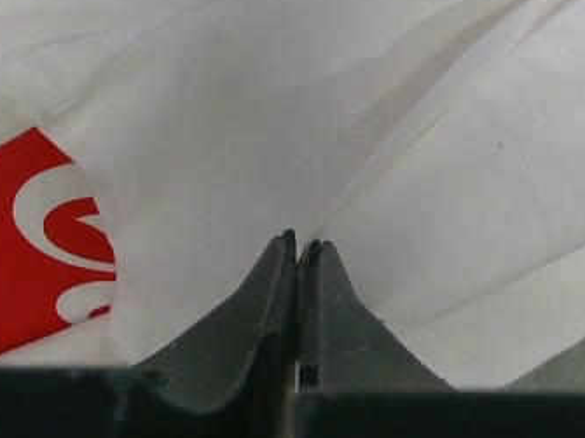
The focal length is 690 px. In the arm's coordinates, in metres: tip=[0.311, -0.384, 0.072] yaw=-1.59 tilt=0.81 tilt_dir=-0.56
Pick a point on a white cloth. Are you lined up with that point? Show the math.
White cloth: pixel (428, 11)
Where the gripper would land, going straight down: (225, 199)
Gap right in the picture ≈ 0.067 m
Gap up in the picture ≈ 0.054 m
Picture right, in the arm's axes = (cos(yaw), sin(yaw)) = (cos(-1.59), sin(-1.59)) = (-0.019, -1.000)
Picture up, in the arm's axes = (-sin(yaw), cos(yaw)) = (1.000, -0.019)
Move = gap right × picture right + gap up × picture up = 0.067 × (-0.019, -1.000) + 0.054 × (1.000, -0.019) = (0.053, -0.068) m
Goal = tip + move = (0.311, -0.384) + (0.053, -0.068) = (0.364, -0.452) m
Length of the move = √(0.053² + (-0.068)²) = 0.086 m
Lined up (within 0.02 m)? 0.086 ≥ 0.02, so no
